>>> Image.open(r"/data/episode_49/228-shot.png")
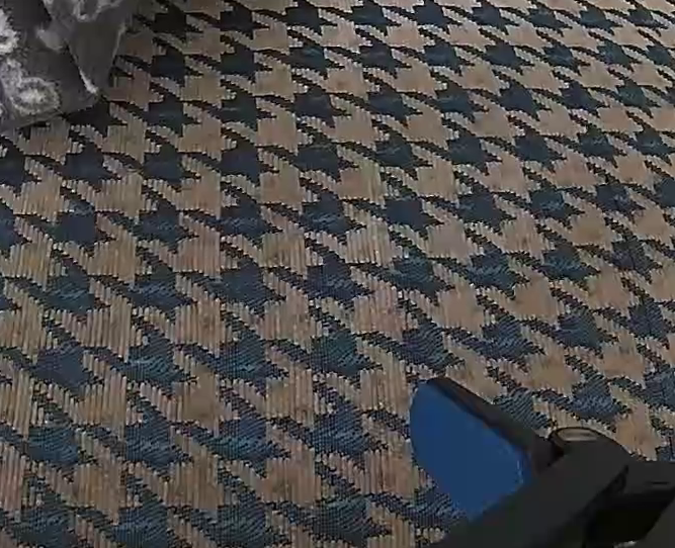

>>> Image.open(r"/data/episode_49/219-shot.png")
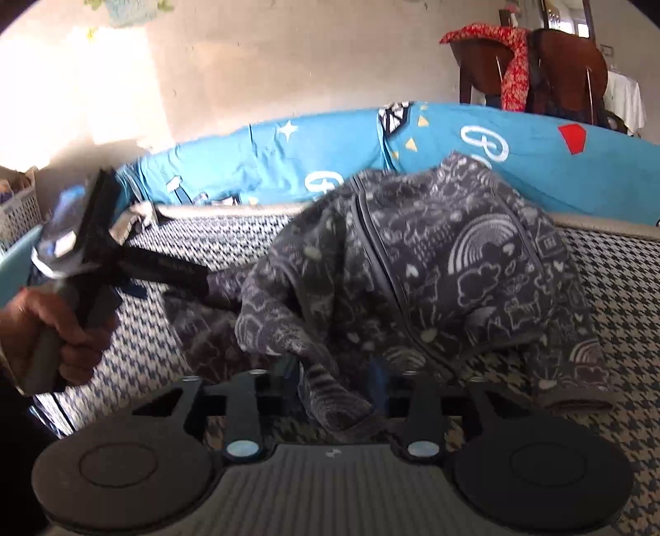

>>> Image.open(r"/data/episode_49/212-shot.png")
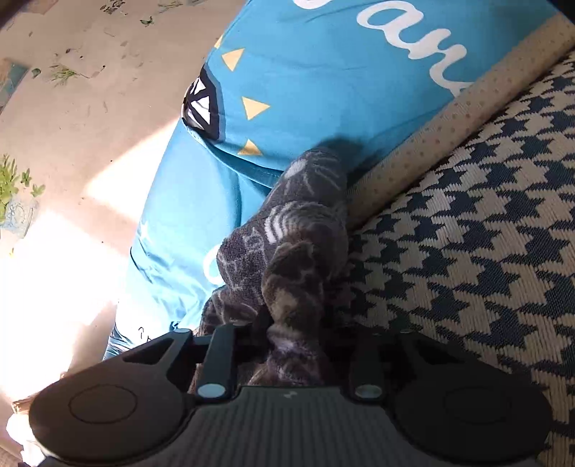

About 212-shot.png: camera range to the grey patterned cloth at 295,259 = 0.10 m
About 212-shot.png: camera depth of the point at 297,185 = 0.14 m
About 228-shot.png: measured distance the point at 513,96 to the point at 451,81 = 0.02 m
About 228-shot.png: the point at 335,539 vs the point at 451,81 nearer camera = The point at 335,539
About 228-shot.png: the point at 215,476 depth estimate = 0.18 m
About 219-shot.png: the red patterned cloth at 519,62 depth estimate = 0.78 m
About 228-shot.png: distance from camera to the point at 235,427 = 0.19 m
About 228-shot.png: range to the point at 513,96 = 0.26 m
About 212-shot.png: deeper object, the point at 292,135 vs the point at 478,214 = The point at 292,135
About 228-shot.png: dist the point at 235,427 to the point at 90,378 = 0.04 m
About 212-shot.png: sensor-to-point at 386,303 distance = 0.13 m
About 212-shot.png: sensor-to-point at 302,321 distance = 0.09 m
